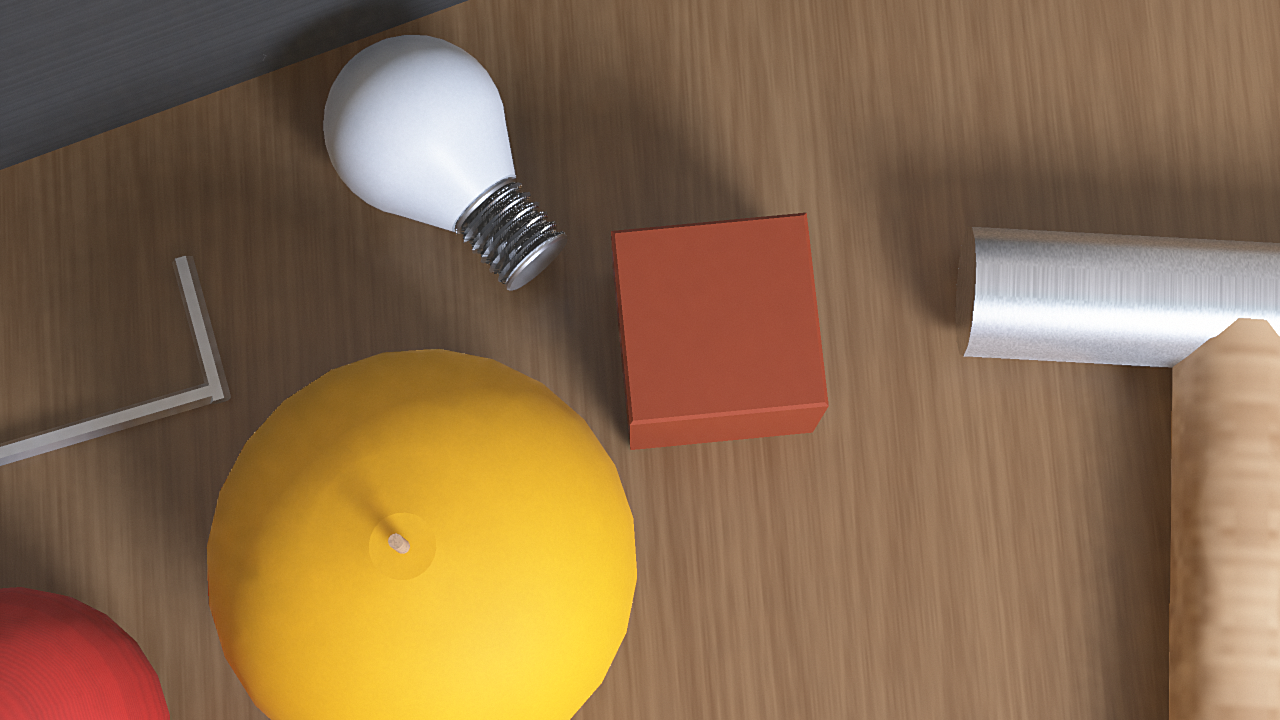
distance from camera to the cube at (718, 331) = 398 mm
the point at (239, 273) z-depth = 439 mm
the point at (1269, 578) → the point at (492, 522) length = 155 mm
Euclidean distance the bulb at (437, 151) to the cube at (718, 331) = 66 mm
